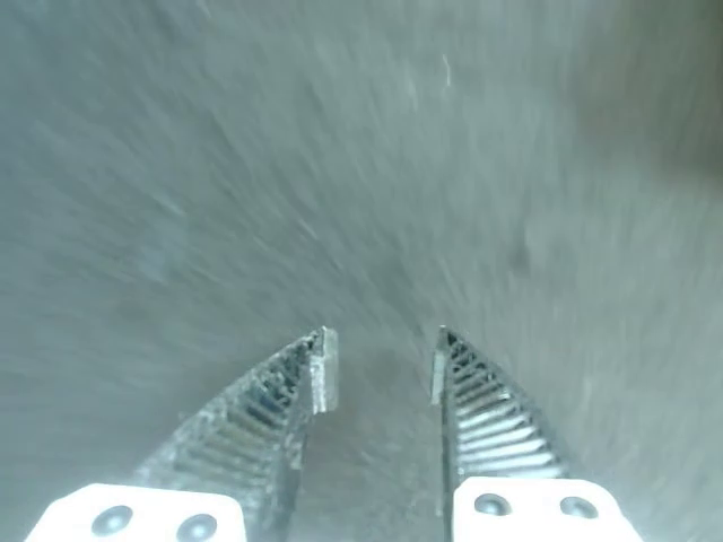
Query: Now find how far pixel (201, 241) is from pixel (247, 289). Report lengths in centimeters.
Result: 1.9 centimeters
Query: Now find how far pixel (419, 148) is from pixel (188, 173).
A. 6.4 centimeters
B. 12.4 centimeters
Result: A.
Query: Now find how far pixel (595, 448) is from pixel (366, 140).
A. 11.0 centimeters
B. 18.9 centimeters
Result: A.
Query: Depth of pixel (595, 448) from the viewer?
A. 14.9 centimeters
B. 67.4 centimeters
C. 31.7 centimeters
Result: A.
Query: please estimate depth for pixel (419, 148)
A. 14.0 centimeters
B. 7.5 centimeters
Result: A.
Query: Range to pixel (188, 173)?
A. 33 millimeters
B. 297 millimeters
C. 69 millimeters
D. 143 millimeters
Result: D.
